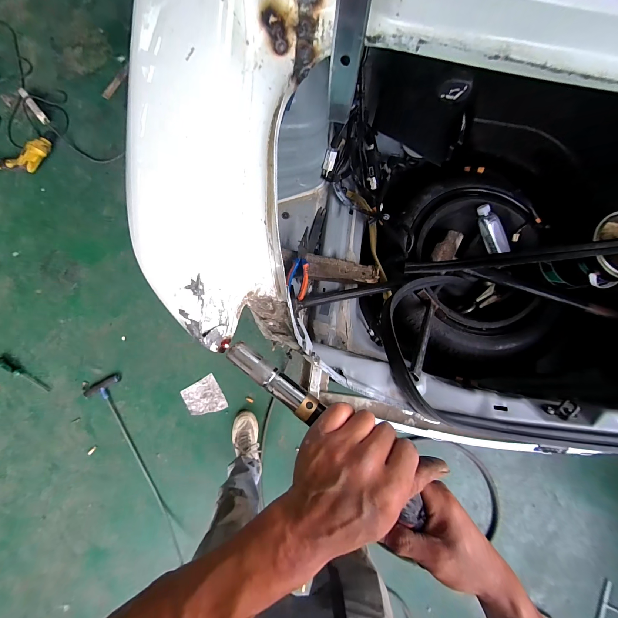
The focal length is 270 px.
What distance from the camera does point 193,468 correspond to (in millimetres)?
1151

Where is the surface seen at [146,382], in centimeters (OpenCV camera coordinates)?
(-70.0, 31.6, 117.8)

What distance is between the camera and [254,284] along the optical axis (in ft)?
0.890

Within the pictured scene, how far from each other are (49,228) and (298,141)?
4.430 ft

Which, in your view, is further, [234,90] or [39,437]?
[39,437]

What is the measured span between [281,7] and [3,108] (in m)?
1.972

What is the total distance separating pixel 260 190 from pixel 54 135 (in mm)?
1726

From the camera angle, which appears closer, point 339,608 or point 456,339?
point 339,608

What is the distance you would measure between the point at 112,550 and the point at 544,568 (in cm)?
175.9

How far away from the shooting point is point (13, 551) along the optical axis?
1106 mm

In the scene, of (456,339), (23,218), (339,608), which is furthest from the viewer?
(23,218)

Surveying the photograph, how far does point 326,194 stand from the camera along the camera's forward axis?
80.2 centimetres

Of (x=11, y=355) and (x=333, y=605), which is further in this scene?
(x=11, y=355)

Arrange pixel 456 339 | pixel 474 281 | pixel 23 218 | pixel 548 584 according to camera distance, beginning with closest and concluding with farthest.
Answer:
pixel 456 339 → pixel 474 281 → pixel 548 584 → pixel 23 218

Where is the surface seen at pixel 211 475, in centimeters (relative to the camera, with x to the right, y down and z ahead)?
(-40.9, 69.9, 114.7)

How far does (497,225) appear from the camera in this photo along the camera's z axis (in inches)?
32.88

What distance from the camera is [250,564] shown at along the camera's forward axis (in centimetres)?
20.7

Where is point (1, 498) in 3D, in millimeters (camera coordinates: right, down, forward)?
(-1282, 790, 1141)

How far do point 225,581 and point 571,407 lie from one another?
649mm

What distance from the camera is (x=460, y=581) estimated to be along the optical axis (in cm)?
25.5

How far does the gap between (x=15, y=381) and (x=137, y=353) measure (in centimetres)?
53.2

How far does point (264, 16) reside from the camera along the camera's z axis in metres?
0.239

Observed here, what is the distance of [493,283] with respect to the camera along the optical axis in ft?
2.696
